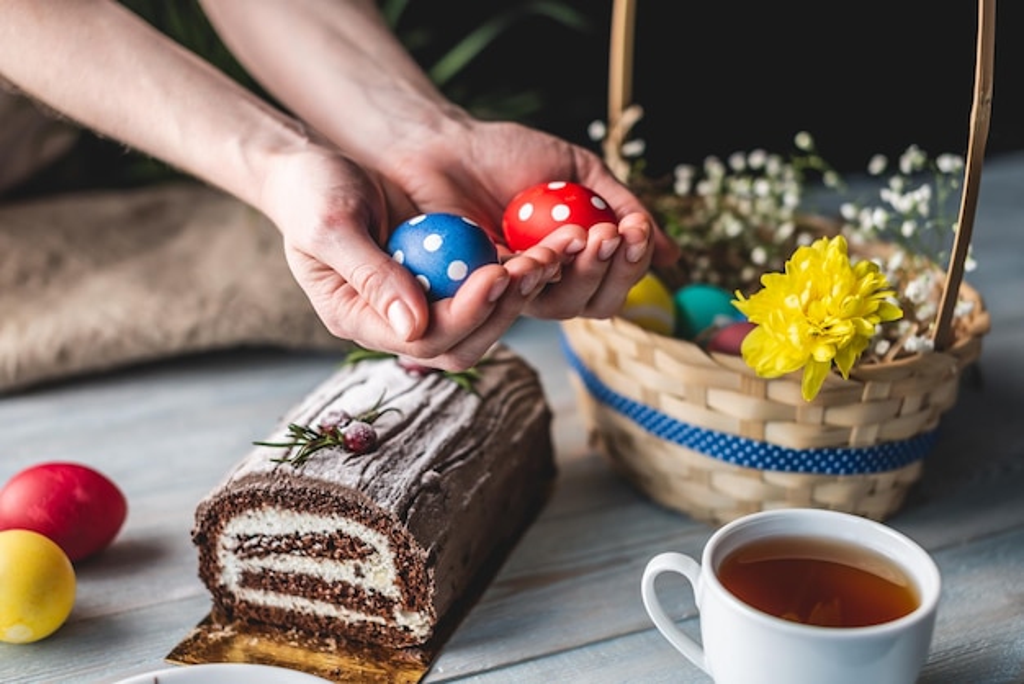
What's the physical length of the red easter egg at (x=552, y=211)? 0.053 m
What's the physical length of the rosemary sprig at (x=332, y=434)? 0.073 m
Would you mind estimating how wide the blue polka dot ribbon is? 0.012 m
